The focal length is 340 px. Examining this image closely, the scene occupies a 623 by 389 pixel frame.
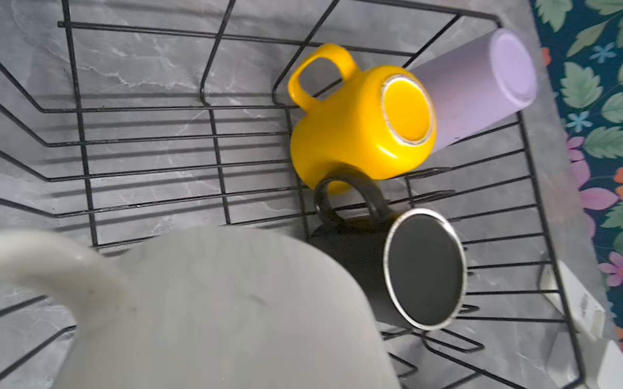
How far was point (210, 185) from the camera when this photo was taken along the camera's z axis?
12.15 inches

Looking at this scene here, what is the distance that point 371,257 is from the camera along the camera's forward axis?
25.5 centimetres

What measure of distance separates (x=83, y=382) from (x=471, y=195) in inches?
21.09

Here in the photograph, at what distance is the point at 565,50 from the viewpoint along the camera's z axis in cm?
73.2

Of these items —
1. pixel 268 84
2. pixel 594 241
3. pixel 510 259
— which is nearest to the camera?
pixel 268 84

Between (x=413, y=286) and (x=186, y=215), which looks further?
(x=186, y=215)

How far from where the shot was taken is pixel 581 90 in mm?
723

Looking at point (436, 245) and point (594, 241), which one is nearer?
point (436, 245)

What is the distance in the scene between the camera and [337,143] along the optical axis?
0.917 feet

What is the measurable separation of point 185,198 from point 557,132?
63.9 centimetres

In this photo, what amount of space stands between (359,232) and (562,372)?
0.432m

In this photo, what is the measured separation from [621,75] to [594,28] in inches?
3.31

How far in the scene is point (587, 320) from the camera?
0.590 m

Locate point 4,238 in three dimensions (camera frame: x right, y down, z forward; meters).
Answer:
(-0.046, 0.006, 0.043)

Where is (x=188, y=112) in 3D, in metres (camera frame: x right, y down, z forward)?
(-0.117, -0.072, 0.308)

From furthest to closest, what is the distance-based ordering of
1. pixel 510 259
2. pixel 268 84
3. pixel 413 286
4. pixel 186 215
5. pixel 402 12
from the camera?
pixel 510 259
pixel 402 12
pixel 268 84
pixel 186 215
pixel 413 286

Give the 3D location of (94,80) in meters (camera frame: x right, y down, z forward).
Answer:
(-0.185, -0.092, 0.263)

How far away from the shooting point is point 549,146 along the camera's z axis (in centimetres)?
65.7

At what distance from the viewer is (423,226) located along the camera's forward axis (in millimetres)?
272

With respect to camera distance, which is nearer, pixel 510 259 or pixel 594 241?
pixel 510 259

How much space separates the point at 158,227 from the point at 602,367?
567 millimetres

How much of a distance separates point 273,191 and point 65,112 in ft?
0.643

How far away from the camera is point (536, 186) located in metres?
0.384
